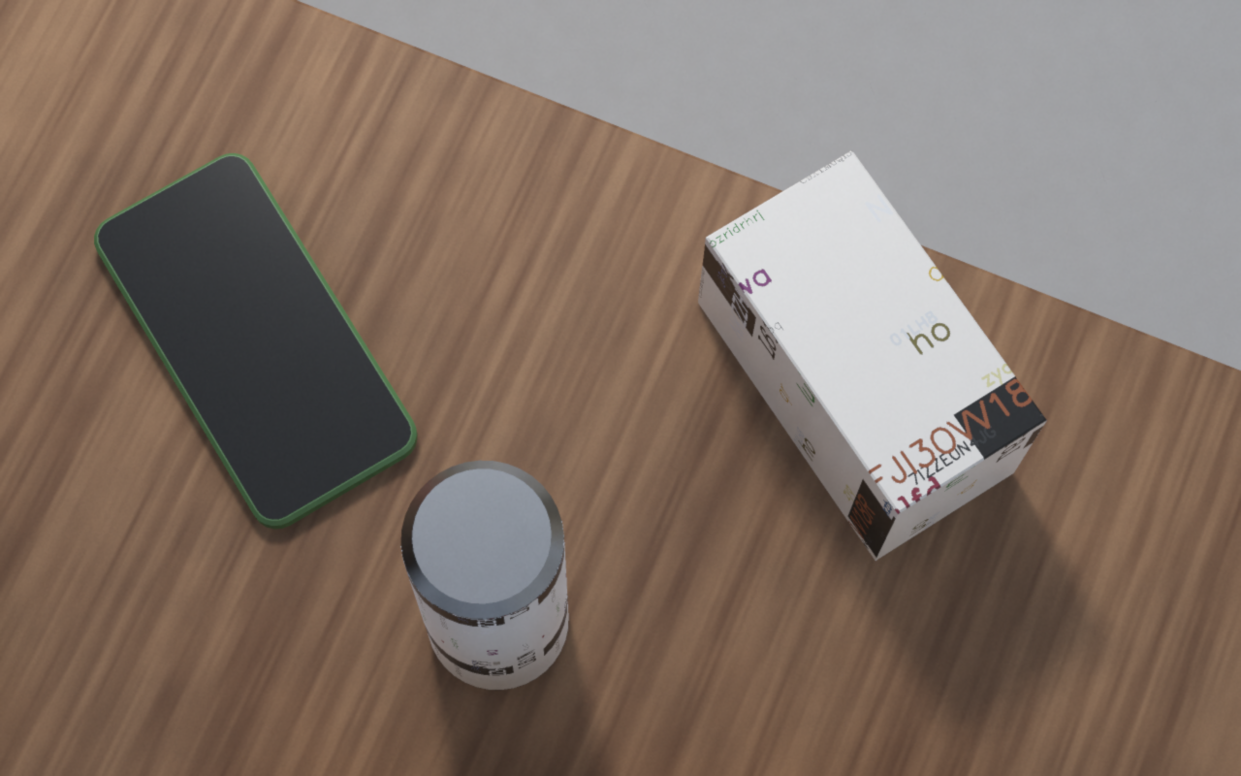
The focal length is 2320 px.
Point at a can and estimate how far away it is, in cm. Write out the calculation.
Location: (489, 572)
Opposite edges: (416, 599), (564, 550)
Size in pixels = sqrt((564 - 416)**2 + (599 - 550)**2) = 156 px
Physical size ~ 5.1 cm
Distance = focal length * physical size / size in pixels = 2320 * 5.1 / 156 = 75.8 cm
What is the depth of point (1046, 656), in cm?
87.7
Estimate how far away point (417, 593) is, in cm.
76.1
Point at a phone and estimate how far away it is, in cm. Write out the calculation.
Location: (255, 340)
Opposite edges: (166, 186), (347, 491)
Size in pixels = sqrt((347 - 166)**2 + (491 - 186)**2) = 355 px
Physical size ~ 14.6 cm
Distance = focal length * physical size / size in pixels = 2320 * 14.6 / 355 = 95.4 cm
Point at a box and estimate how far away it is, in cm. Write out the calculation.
Location: (866, 354)
Opposite edges: (763, 202), (968, 501)
Size in pixels = sqrt((968 - 763)**2 + (501 - 202)**2) = 363 px
Physical size ~ 13.7 cm
Distance = focal length * physical size / size in pixels = 2320 * 13.7 / 363 = 87.6 cm
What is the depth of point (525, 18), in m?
1.765
